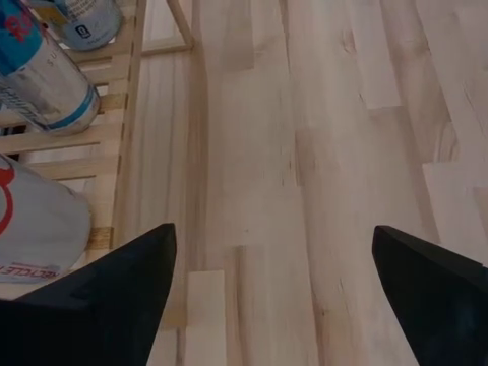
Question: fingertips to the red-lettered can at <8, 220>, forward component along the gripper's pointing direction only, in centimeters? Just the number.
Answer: 3.8

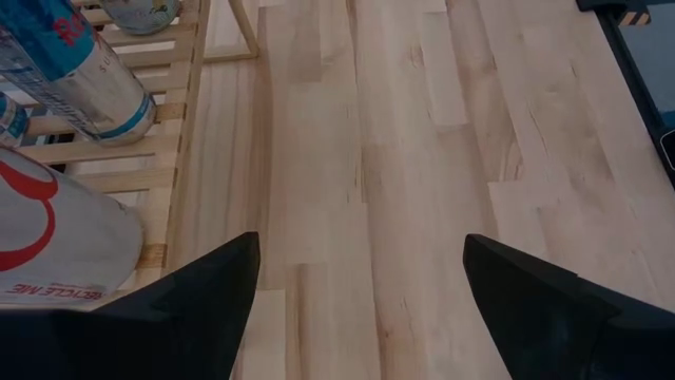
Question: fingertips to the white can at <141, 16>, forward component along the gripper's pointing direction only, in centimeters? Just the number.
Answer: 18.8

